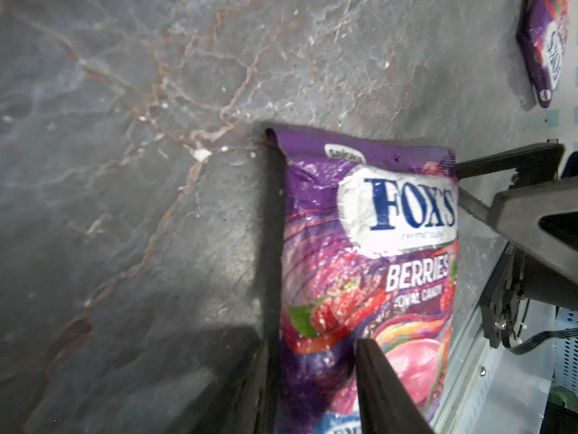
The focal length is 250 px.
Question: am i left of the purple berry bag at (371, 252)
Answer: yes

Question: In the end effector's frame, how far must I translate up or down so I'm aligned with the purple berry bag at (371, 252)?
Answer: 3.3 centimetres up

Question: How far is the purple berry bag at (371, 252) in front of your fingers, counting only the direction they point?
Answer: around 1.6 centimetres

